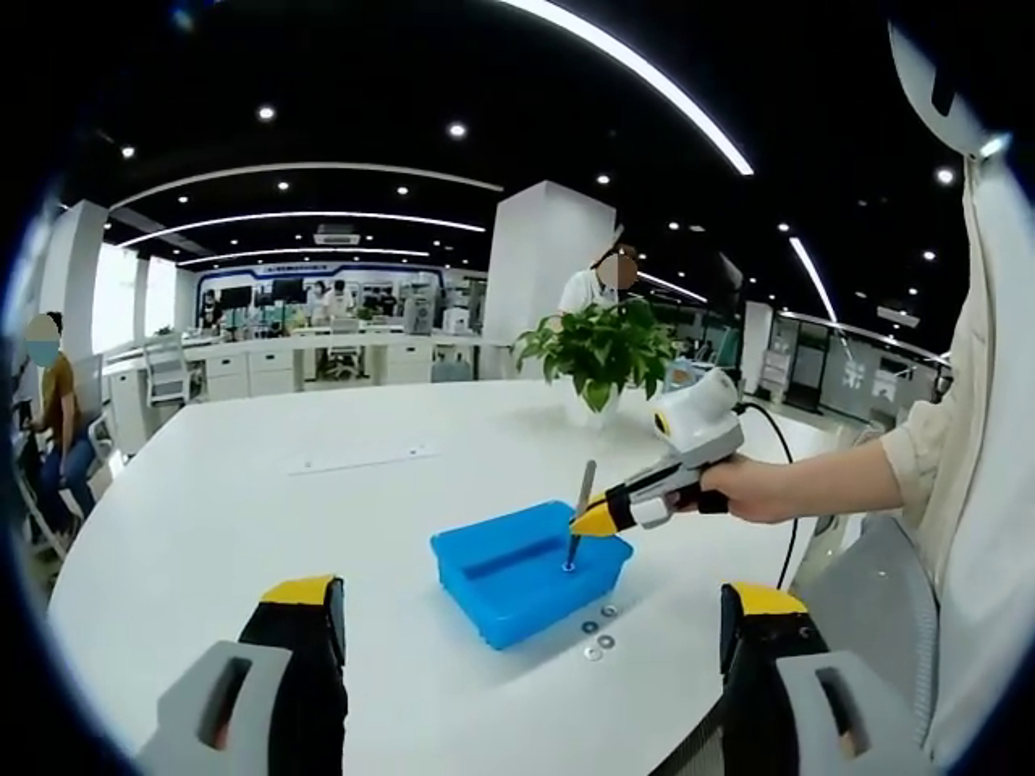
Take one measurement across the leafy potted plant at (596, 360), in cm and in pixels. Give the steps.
True size ≈ 32.9 cm
Edge pixels: (544, 373), (672, 343)
Size in pixels = √((672 − 544)² + (373 − 343)²) = 131 px
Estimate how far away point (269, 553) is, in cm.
27.7
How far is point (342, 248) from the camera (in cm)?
453.1
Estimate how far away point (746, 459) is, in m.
0.264
